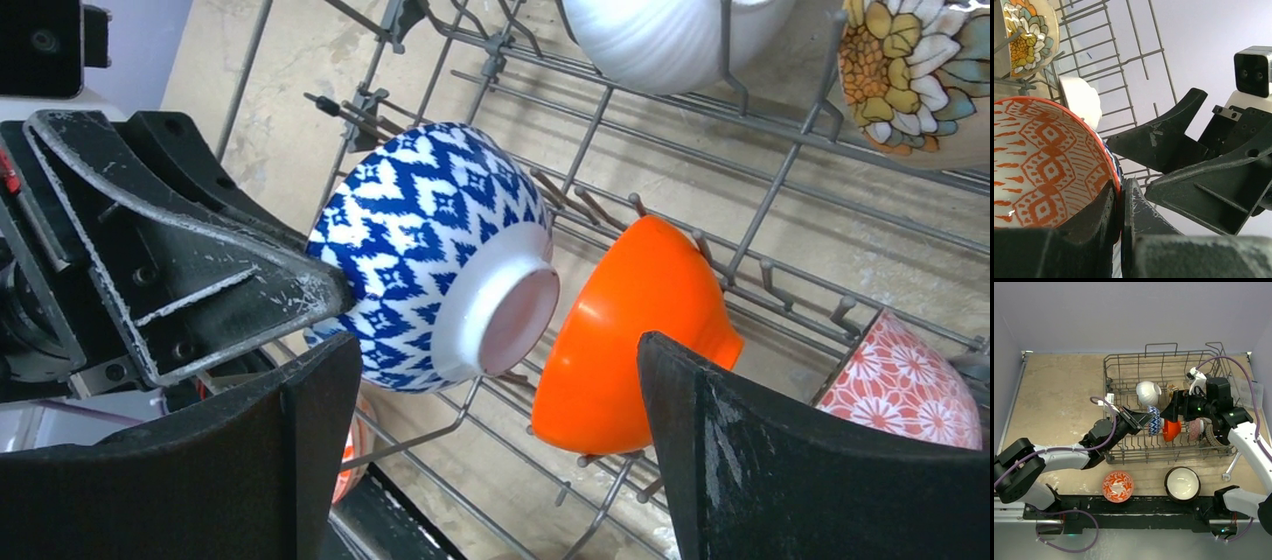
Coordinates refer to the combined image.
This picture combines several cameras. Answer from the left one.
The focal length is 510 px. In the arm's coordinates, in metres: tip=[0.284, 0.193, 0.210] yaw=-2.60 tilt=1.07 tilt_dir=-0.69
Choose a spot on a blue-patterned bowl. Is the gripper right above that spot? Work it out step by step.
Blue-patterned bowl: at (414, 249)
Going straight down, the gripper lands at: (555, 336)
Offset right in the picture ≈ -0.029 m
Offset up in the picture ≈ 0.028 m
Picture right, in the arm's axes = (cos(yaw), sin(yaw)) = (cos(-2.60), sin(-2.60)) = (-0.857, -0.516)
Picture up, in the arm's axes = (-sin(yaw), cos(yaw)) = (0.516, -0.857)
Move = offset right * picture right + offset up * picture up = -0.029 * (-0.857, -0.516) + 0.028 * (0.516, -0.857) = (0.039, -0.009) m
New position = tip + move = (0.284, 0.193) + (0.039, -0.009) = (0.323, 0.184) m
Distance to move = sqrt(0.039^2 + (-0.009)^2) = 0.040 m
Lined up (within 0.02 m)? 0.040 >= 0.02, so no
